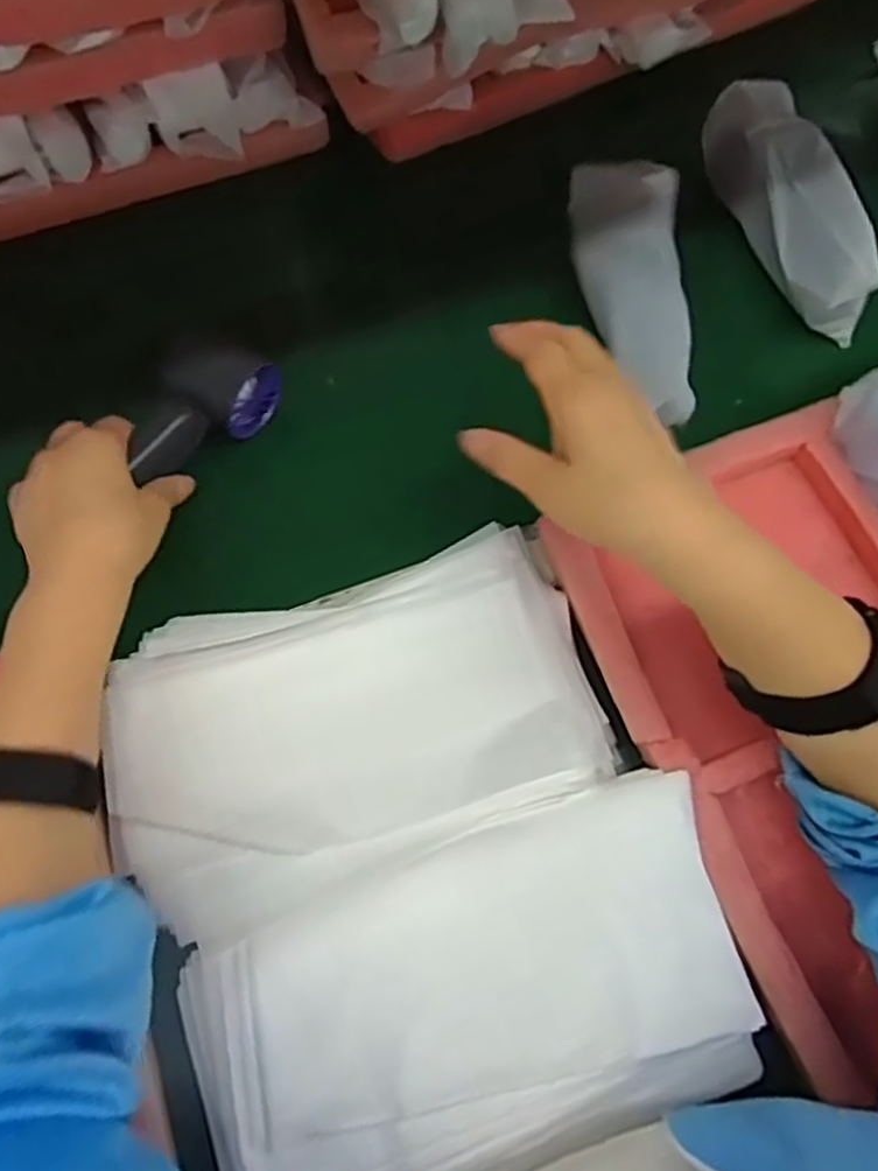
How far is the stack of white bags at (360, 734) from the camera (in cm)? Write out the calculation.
Edge pixels: (111, 822), (572, 627)
True size ~ 26.5 cm
Size in the image = sqrt((572 - 111)**2 + (822 - 627)**2) = 501 px
Focal length ~ 810 px
Depth = focal length * true size / size in the image = 810 * 26.5 / 501 = 42.8 cm
